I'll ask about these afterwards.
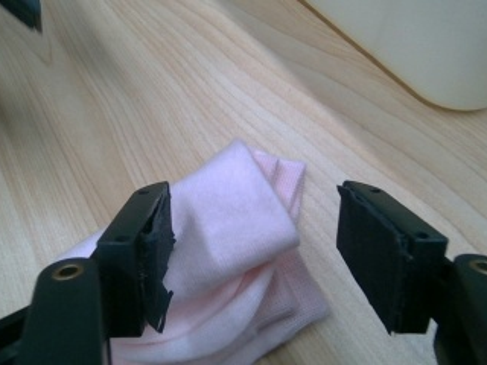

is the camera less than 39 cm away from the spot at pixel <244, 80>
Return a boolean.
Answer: true
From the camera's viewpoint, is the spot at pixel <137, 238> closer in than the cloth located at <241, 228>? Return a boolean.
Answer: true
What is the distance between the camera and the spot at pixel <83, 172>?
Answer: 14.7 cm
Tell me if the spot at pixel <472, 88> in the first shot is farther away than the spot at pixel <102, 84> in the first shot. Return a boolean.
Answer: false
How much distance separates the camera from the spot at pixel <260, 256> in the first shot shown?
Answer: 10.6 cm
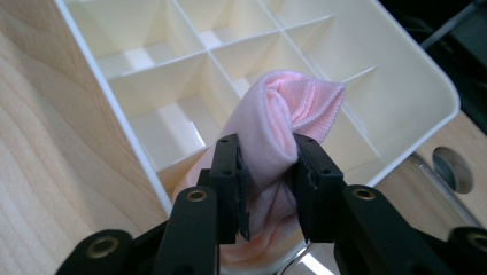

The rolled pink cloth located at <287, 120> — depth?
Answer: 9.5 cm
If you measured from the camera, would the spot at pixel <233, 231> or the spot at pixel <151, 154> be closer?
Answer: the spot at pixel <233, 231>
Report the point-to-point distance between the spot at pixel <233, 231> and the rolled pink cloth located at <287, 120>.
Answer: 4.5 cm
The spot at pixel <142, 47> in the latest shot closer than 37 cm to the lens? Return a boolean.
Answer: true
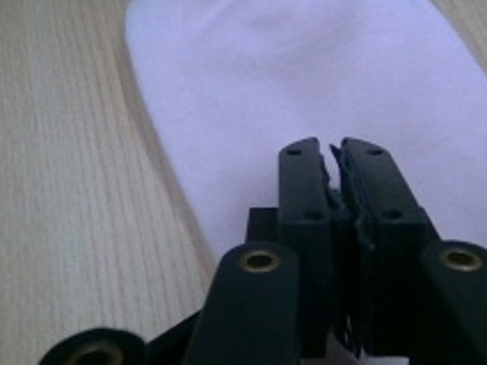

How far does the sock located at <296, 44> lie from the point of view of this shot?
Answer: 12.8 cm
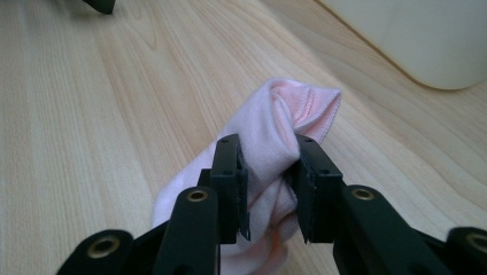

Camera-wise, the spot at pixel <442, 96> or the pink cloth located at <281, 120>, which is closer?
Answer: the pink cloth located at <281, 120>
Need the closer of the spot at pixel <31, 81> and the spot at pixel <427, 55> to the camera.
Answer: the spot at pixel <427, 55>
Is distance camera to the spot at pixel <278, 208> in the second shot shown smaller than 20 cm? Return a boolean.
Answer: true
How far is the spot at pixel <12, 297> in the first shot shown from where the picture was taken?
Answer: 12.1 cm
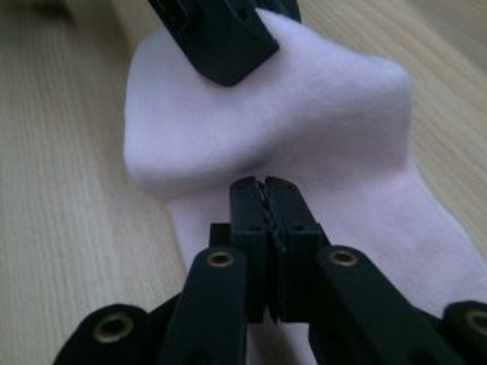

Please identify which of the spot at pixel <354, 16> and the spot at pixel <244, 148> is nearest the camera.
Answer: the spot at pixel <244, 148>
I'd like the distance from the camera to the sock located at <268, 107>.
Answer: 8.8 cm
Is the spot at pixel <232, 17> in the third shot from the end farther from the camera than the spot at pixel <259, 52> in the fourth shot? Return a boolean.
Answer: false
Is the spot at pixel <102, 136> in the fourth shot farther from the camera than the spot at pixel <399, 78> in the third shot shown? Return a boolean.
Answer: true
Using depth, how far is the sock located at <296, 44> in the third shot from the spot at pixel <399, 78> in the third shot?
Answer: 2.8 cm
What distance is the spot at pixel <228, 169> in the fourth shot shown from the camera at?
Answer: 7.5 cm
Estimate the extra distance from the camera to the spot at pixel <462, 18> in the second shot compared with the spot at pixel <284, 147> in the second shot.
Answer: 98.7 cm
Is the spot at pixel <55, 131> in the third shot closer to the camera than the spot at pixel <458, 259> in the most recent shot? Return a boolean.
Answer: false
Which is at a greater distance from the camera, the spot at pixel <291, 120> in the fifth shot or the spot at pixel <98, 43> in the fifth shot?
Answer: the spot at pixel <98, 43> in the fifth shot
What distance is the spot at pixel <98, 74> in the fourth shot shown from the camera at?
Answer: 19.8 cm
